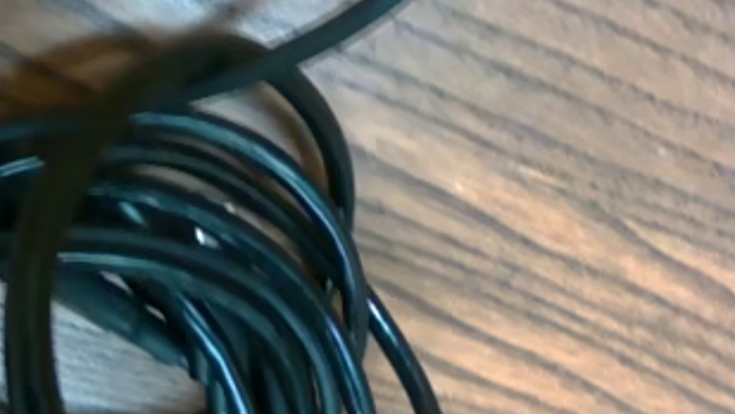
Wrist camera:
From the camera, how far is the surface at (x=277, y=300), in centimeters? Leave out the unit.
12.4
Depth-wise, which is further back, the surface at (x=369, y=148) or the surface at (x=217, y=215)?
surface at (x=369, y=148)
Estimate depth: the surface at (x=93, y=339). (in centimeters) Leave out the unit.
13.8
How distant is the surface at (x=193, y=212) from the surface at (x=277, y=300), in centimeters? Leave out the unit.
2.0
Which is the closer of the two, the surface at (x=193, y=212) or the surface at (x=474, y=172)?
surface at (x=193, y=212)
